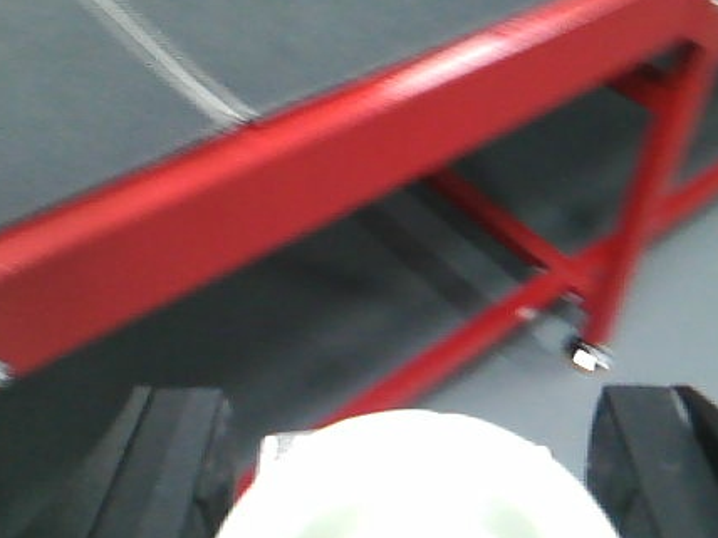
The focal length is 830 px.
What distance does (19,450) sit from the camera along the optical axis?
129.1 centimetres

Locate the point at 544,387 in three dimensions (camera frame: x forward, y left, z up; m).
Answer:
(1.337, -0.299, -0.192)

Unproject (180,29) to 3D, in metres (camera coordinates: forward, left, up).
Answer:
(0.738, 0.158, 0.213)

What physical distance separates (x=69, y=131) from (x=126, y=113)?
0.144 feet

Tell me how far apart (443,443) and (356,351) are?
51.33 inches

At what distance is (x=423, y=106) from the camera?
0.705 meters

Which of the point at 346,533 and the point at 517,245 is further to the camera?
the point at 517,245

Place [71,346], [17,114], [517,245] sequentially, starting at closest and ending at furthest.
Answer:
[71,346] → [17,114] → [517,245]

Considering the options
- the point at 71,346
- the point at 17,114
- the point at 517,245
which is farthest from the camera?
the point at 517,245

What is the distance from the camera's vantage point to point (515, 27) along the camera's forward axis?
0.751 metres

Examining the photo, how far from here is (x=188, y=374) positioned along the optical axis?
1376 millimetres

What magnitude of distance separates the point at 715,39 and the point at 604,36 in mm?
199

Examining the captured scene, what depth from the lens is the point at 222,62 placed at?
699mm

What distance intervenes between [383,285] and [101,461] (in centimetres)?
140.0

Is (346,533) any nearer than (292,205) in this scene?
Yes

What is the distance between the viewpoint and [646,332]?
1.417 m

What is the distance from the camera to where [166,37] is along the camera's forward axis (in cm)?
72.9

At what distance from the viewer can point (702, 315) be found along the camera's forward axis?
1443 millimetres

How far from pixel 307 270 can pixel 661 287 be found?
0.650 m

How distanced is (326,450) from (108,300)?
1.742ft

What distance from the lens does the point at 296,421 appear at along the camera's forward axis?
1.315 metres

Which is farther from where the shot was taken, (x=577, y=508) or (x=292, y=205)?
(x=292, y=205)

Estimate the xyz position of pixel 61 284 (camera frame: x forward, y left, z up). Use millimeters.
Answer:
(582, 201, -10)
